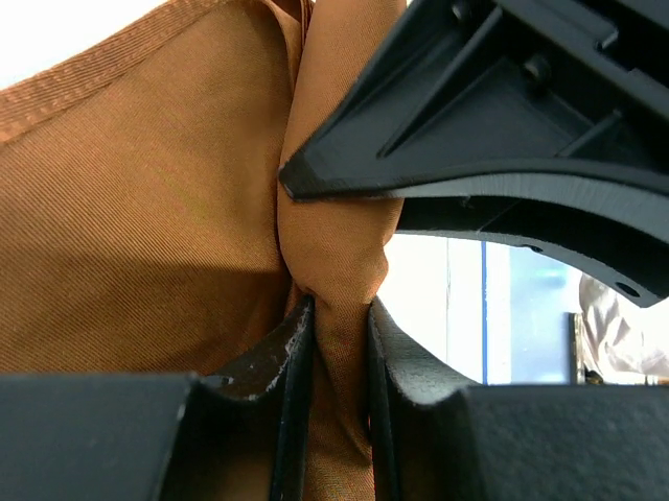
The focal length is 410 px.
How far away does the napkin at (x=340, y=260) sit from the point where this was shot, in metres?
Looks like 0.128 metres.

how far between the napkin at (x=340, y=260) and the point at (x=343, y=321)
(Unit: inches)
It's about 0.8 inches.

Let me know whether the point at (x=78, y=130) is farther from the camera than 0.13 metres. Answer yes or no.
No

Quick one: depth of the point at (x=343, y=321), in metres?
I'd say 0.129 metres.

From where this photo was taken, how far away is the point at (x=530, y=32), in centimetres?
About 9.7 centimetres.

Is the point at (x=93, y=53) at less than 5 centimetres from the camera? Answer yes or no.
No

